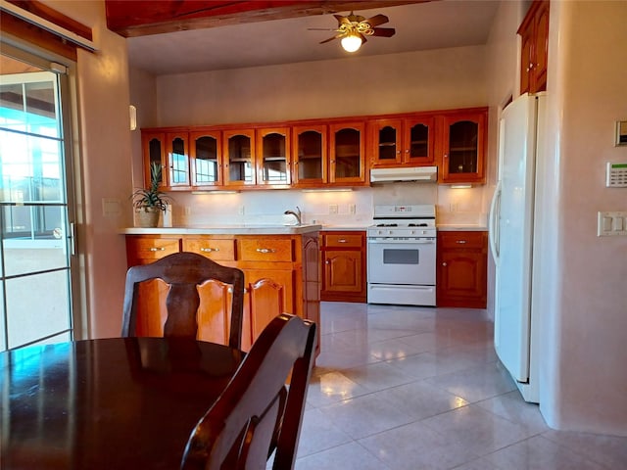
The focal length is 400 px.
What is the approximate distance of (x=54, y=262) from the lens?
2.31 meters

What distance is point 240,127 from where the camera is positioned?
5.01m

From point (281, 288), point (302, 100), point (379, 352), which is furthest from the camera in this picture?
point (302, 100)

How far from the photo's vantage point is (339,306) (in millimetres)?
4477

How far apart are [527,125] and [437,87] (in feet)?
9.27

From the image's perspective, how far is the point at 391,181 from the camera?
468 cm

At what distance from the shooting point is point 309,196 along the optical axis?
5.18 m

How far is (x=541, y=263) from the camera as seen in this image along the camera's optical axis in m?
2.14

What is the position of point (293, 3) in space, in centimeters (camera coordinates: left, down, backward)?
(12, -134, -228)

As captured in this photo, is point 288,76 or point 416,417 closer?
point 416,417

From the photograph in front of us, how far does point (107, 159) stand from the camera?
2584mm

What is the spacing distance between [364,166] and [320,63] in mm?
1502

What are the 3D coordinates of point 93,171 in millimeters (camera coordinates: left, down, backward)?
(1376, -395, -2477)

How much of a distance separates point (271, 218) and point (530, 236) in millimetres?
3575

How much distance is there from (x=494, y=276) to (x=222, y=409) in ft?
12.6

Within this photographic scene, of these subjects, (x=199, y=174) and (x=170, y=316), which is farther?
(x=199, y=174)

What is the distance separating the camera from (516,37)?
2990 mm

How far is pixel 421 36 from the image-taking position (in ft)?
14.0

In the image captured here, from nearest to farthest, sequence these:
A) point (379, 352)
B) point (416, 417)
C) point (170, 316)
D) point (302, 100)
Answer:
point (170, 316), point (416, 417), point (379, 352), point (302, 100)

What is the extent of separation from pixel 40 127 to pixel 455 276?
3836 mm

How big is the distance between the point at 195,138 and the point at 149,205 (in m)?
2.59

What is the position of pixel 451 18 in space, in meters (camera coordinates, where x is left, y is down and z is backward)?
(-1.33, -2.09, -3.82)

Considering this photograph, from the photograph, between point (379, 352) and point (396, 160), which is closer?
point (379, 352)
